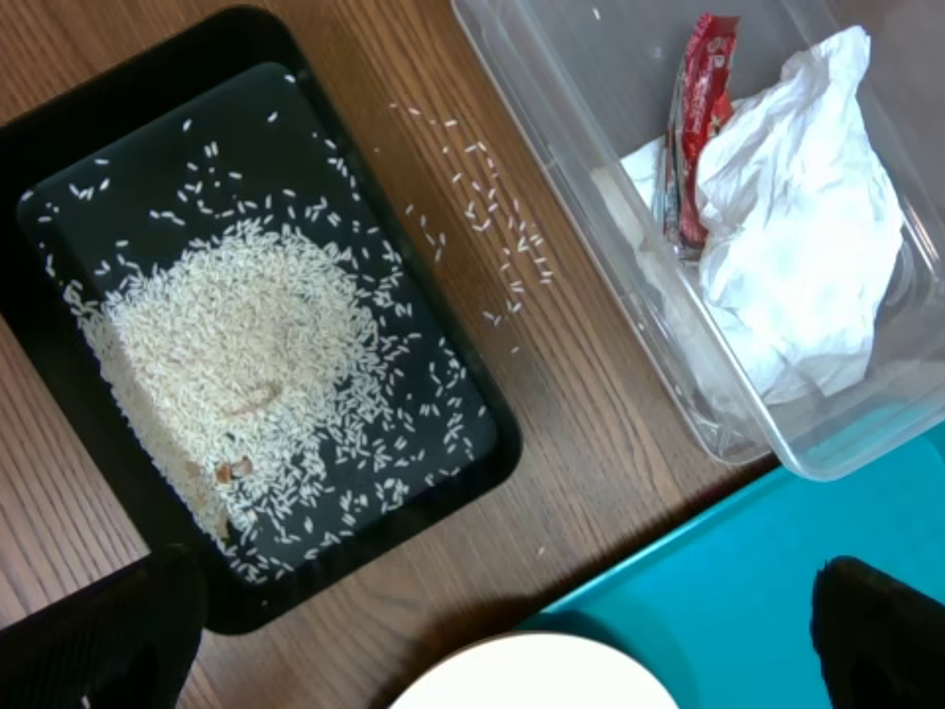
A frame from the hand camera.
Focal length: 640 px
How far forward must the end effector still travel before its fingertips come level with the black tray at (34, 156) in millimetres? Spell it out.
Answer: Two hundred sixty-seven millimetres
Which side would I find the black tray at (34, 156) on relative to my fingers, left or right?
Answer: Left
